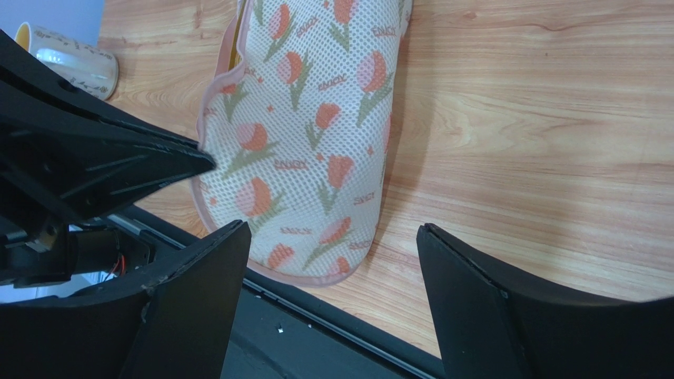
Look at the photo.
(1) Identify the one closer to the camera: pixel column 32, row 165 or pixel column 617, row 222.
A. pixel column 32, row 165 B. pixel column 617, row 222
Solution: A
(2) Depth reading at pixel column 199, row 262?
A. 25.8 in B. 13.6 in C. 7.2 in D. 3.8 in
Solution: D
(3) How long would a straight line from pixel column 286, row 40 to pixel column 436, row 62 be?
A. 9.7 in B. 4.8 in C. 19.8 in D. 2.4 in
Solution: B
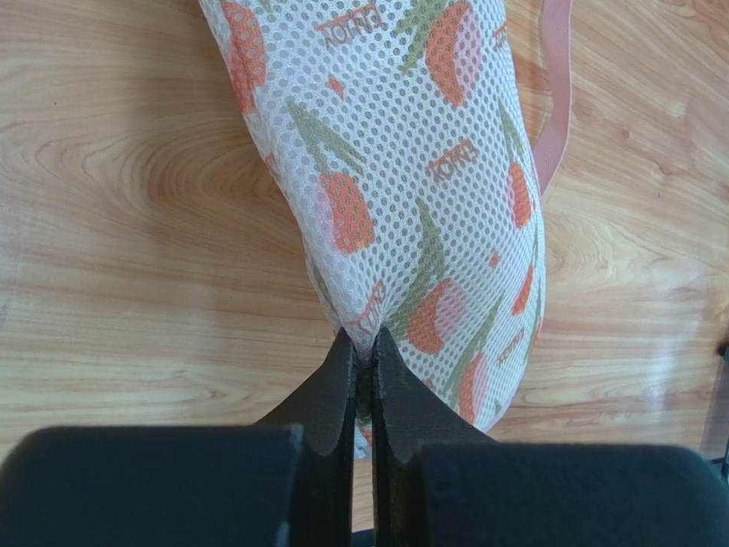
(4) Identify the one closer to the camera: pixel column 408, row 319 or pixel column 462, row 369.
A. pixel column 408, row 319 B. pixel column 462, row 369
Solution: A
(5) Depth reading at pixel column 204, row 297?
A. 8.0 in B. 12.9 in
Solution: A
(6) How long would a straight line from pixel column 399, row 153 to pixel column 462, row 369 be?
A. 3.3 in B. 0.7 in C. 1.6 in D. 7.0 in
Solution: A
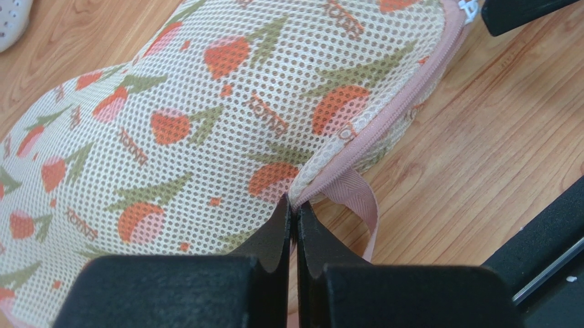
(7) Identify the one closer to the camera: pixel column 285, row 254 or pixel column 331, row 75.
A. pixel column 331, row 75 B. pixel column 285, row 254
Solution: B
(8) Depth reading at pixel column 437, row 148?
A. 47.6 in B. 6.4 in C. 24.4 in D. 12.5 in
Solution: B
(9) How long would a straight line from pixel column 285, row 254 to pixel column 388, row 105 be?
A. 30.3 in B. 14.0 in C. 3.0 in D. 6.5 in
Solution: C
